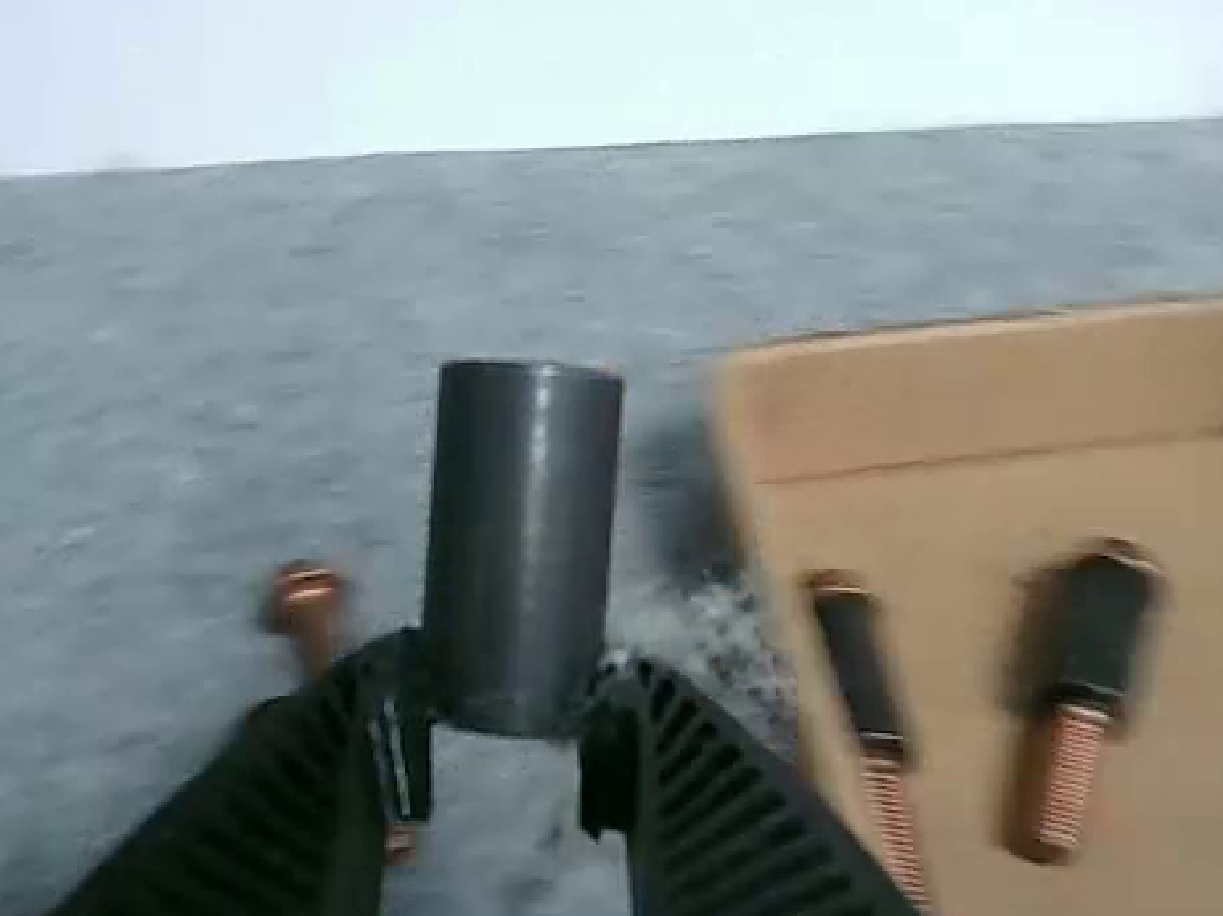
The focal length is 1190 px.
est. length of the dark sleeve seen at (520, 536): 37 mm
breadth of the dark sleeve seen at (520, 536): 19 mm
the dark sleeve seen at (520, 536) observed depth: 120 mm
